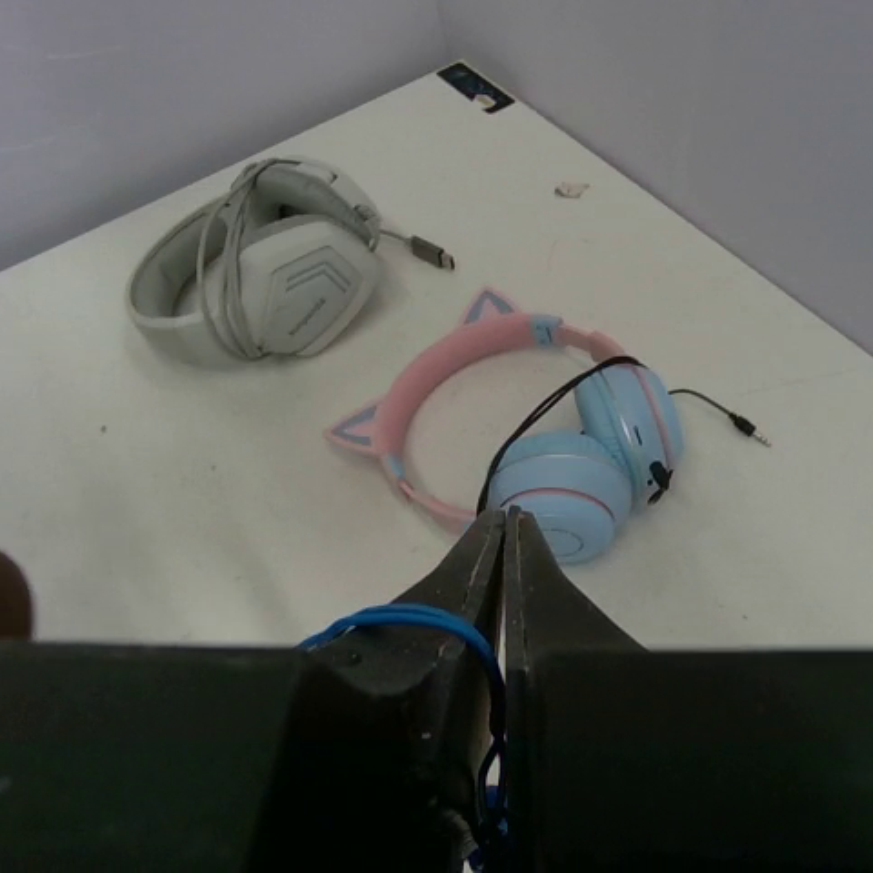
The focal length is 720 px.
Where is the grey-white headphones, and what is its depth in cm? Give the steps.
Pixel: (275, 255)
Edge pixels: (154, 340), (371, 203)
Apparent size = sqrt((371 - 154)^2 + (340 - 203)^2) = 257 px
Real size: about 19.0 cm
Distance = focal length * real size / apparent size = 720 * 19.0 / 257 = 53.2 cm
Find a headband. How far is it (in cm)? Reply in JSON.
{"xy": [493, 328], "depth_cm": 52.9}
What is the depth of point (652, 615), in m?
0.429
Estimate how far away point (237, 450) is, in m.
0.522
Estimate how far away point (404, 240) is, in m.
0.623
